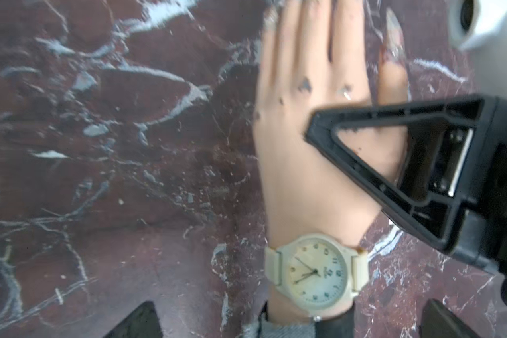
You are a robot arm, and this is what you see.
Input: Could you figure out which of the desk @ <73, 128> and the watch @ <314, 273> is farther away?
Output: desk
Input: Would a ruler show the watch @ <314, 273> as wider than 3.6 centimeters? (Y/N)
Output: Y.
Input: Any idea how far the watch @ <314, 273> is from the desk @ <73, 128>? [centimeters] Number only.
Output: 17.4
